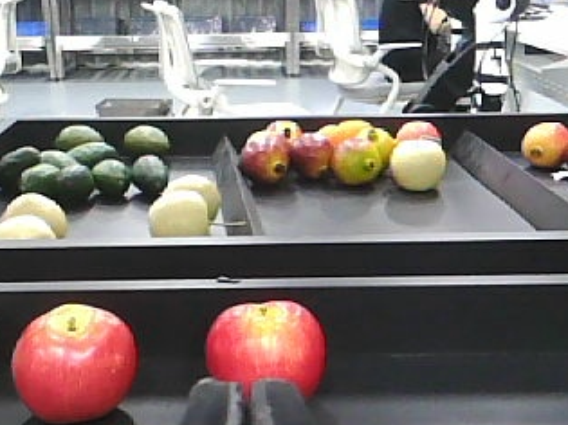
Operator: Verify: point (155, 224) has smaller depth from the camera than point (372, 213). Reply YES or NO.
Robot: YES
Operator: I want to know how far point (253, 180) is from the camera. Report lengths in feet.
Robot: approximately 4.6 feet
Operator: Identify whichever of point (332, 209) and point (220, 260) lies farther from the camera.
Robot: point (332, 209)
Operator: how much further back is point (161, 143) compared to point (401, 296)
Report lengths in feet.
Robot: approximately 2.3 feet
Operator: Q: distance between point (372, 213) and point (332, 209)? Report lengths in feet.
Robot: approximately 0.2 feet
